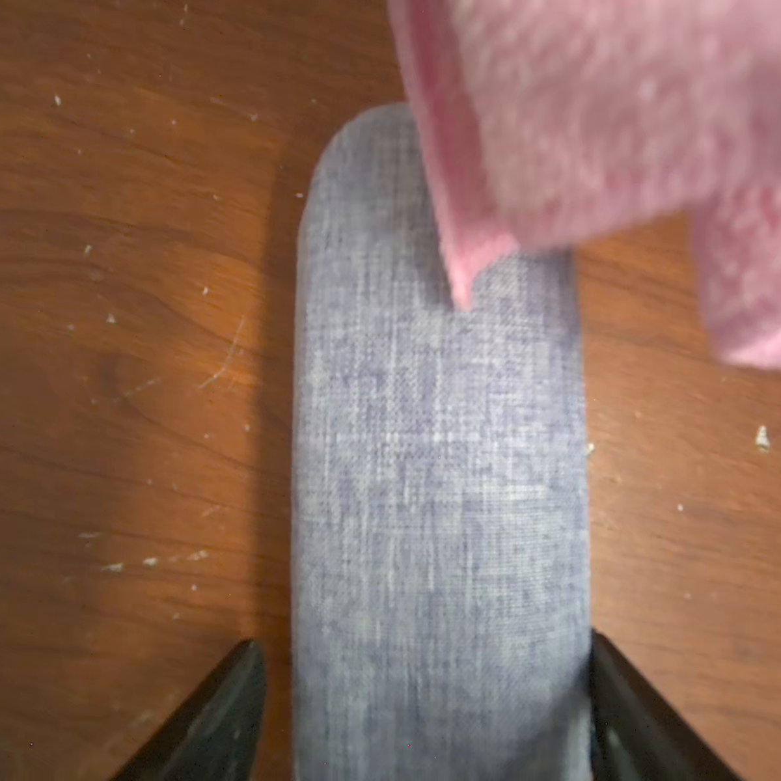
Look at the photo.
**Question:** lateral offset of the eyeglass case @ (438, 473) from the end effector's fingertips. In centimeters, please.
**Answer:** Roughly 0.2cm to the right.

